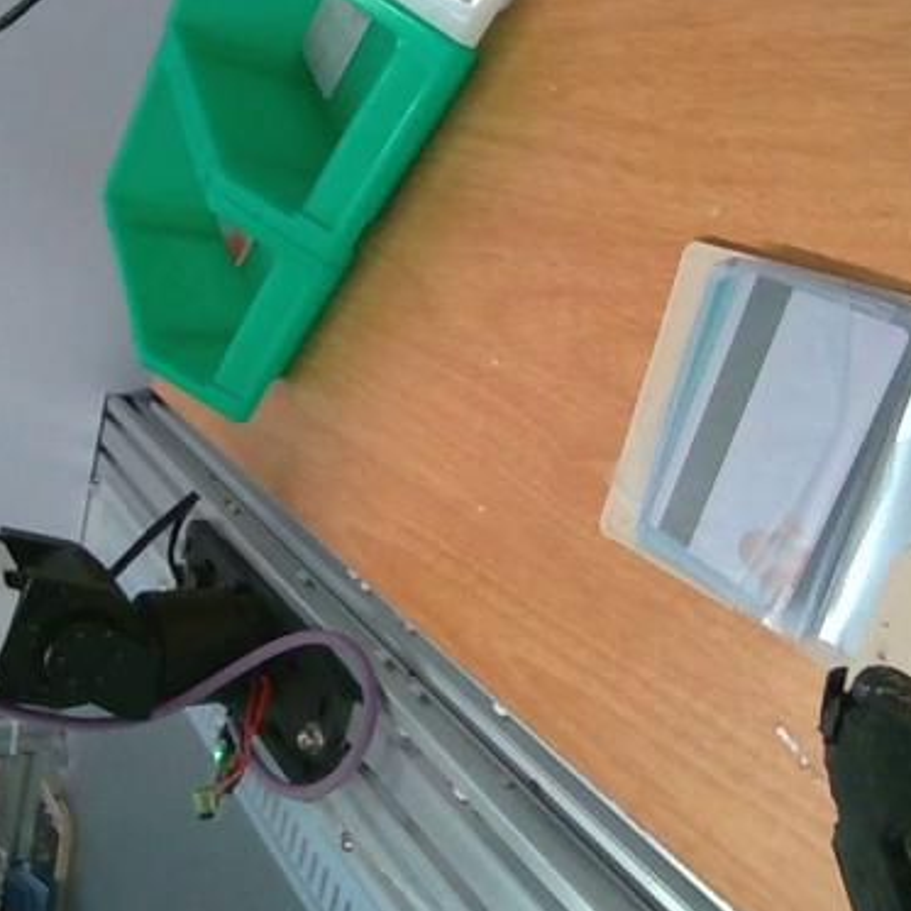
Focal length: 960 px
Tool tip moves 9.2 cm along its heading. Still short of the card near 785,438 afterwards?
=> yes
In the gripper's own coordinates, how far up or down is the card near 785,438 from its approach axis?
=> 6.1 cm down
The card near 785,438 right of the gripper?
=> yes
